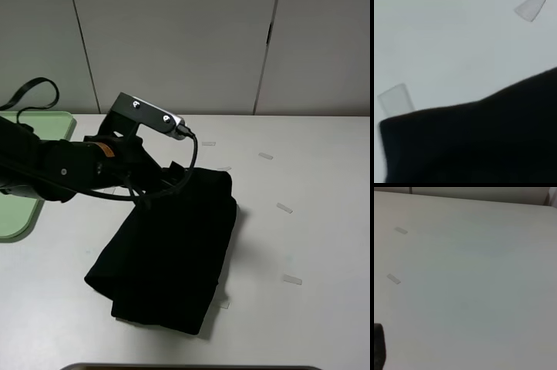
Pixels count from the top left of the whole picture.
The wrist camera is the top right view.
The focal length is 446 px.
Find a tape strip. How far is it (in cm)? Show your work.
Location: (395, 98)
Edges: (381, 107), (409, 96)
Apparent size = sqrt((409 - 381)^2 + (107 - 96)^2) = 30 px
Actual size ≈ 1.7 cm
Distance from the camera = focal length * actual size / apparent size = 446 * 1.7 / 30 = 25.3 cm
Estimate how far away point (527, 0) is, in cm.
28.8
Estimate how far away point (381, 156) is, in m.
0.24
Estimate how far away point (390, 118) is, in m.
0.25
